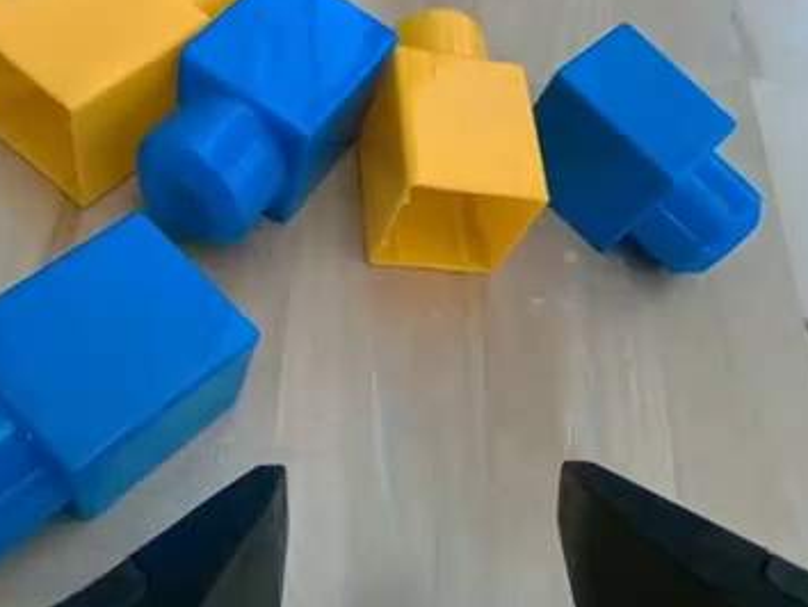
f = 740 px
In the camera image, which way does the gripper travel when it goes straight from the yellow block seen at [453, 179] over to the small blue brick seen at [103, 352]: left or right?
left

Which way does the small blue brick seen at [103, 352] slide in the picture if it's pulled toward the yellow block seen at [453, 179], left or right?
right

